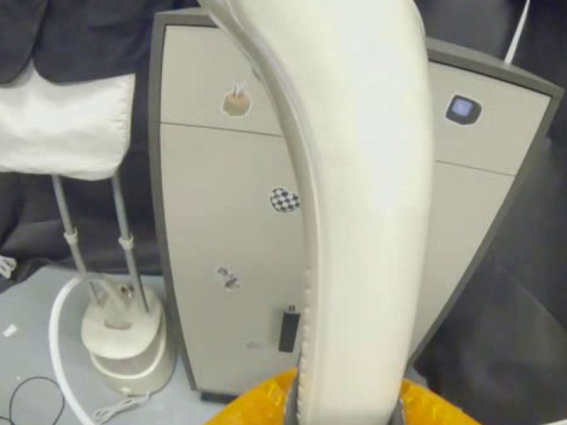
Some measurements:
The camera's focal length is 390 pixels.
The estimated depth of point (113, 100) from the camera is 51.5 cm.
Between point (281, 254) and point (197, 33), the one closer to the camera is point (197, 33).
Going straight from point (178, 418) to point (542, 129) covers 115.8 cm.
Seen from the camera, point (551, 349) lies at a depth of 77.8 cm.
